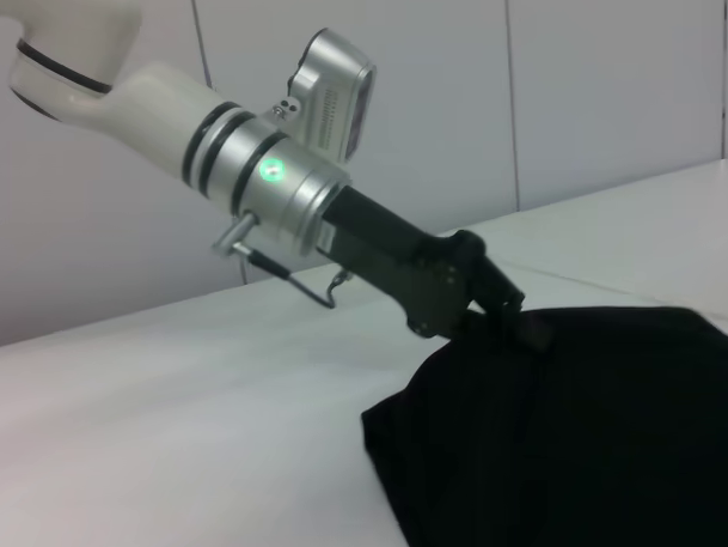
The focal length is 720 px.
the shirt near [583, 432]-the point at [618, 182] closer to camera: The shirt near [583, 432].
